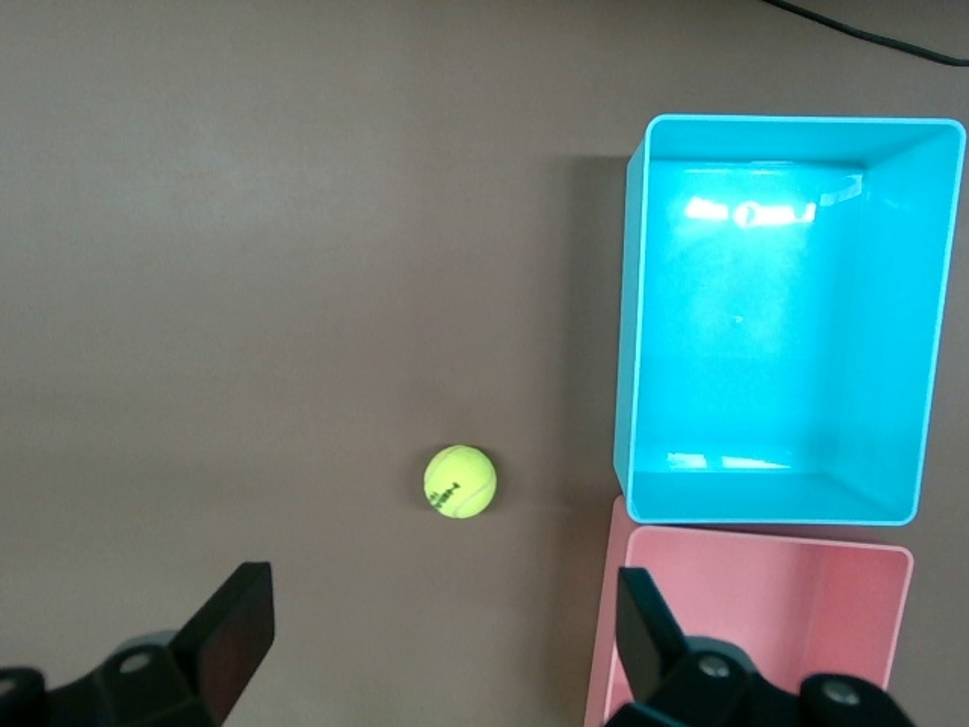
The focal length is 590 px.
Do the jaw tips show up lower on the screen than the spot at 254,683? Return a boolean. false
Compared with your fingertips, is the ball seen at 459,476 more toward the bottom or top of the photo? top
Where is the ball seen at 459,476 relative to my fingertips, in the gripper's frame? left 1.1 centimetres, down 7.4 centimetres and forward 33.3 centimetres
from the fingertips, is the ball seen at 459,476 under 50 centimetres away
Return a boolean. true
